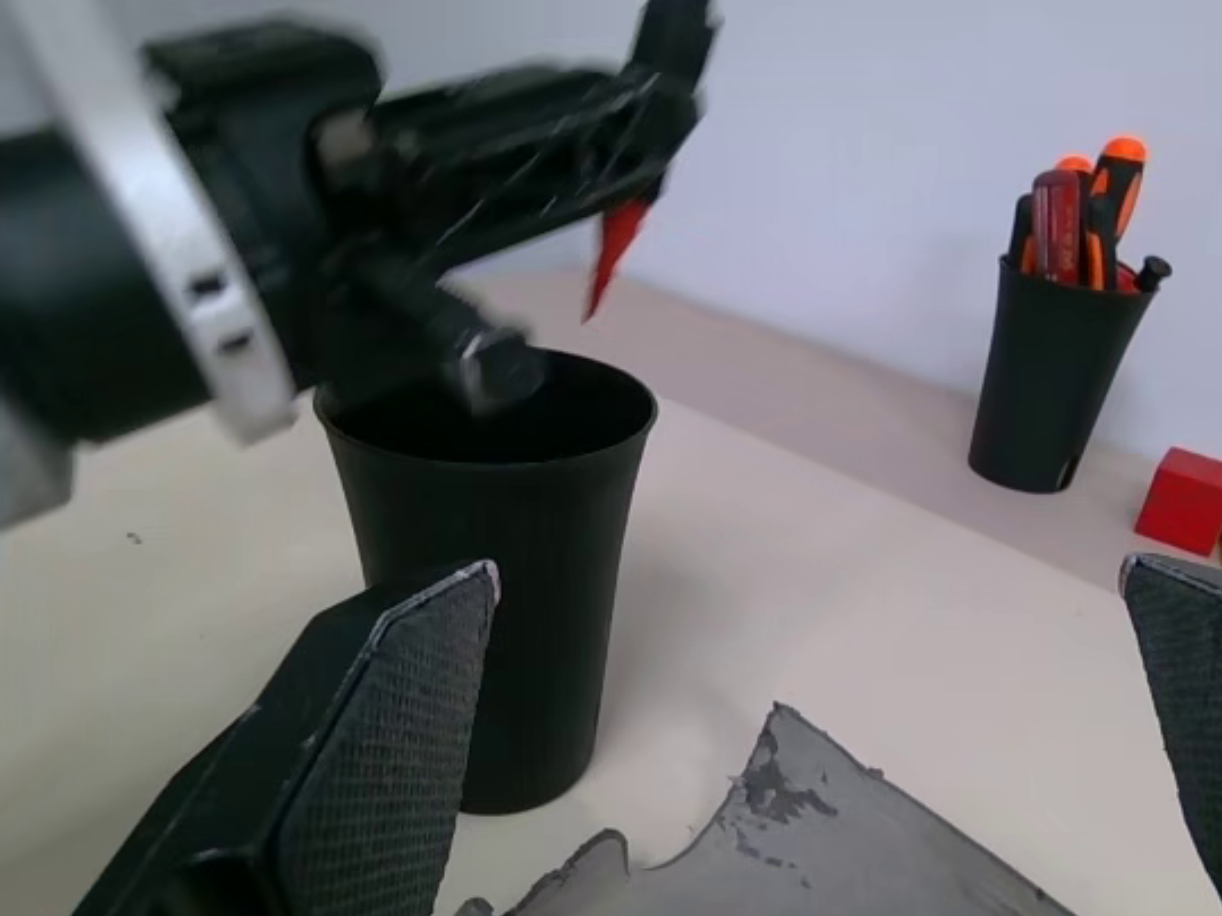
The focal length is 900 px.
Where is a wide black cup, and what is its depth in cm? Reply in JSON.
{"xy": [1050, 425], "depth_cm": 47.4}
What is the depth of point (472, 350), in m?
0.139
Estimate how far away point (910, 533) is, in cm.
43.1
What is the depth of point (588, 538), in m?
0.208
